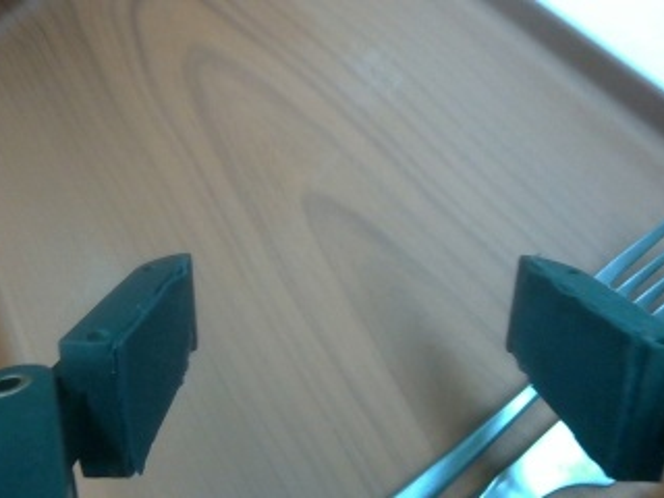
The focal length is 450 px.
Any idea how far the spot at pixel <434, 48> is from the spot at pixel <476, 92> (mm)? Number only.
29
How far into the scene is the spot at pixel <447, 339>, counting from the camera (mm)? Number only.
156
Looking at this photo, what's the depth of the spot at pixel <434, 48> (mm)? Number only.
194
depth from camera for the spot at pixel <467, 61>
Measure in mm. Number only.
189
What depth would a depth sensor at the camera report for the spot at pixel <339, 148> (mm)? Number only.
187
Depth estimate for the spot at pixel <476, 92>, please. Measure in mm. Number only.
183
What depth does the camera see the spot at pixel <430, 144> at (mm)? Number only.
180
